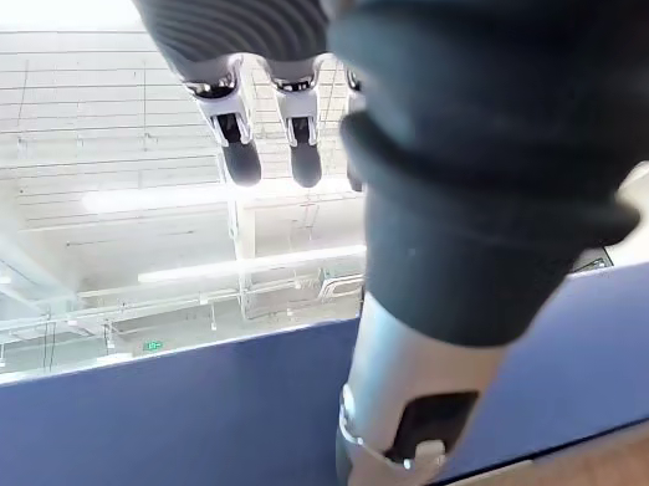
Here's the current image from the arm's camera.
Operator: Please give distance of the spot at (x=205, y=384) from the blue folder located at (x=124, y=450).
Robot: 2.5 cm
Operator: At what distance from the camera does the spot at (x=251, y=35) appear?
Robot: 7.6 cm
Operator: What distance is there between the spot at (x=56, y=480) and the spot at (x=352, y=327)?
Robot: 8.9 cm
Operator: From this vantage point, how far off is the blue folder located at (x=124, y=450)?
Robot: 10.6 cm
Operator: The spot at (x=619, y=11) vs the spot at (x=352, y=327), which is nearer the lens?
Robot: the spot at (x=619, y=11)
